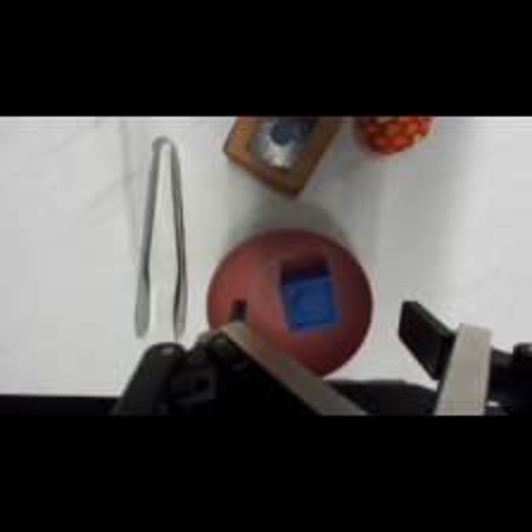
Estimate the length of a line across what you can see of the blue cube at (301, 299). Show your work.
Actual size ≈ 5.5 cm
Opposite edges: (282, 304), (333, 293)
Size in the image = √((333 - 282)² + (304 - 293)²) = 52 px
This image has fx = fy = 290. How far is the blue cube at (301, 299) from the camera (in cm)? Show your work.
Depth = focal length × actual size / size in the image = 290 × 5.5 / 52 = 30.7 cm
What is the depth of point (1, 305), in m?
0.369
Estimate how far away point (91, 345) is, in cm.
38.0
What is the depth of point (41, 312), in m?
0.370
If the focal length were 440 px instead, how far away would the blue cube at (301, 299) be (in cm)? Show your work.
Depth = focal length × actual size / size in the image = 440 × 5.5 / 52 = 46.5 cm
